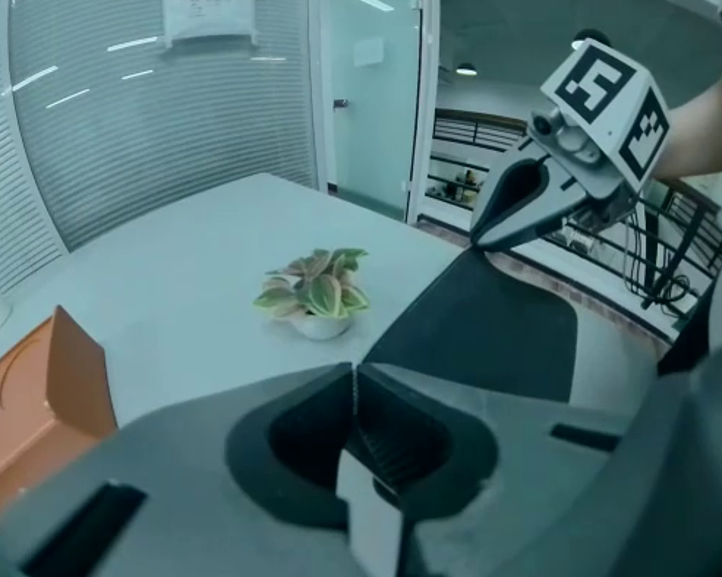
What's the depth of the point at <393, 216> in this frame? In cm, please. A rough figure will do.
200 centimetres
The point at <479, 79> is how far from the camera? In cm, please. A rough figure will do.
275 centimetres
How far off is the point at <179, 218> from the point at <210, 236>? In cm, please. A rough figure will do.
17 centimetres
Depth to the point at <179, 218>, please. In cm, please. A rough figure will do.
41 centimetres
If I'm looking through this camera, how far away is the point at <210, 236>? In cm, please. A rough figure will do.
35 centimetres
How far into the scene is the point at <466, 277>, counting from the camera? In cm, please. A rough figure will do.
18 centimetres
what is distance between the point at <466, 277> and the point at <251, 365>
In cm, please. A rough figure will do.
21 centimetres
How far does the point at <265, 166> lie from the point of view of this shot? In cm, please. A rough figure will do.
79 centimetres
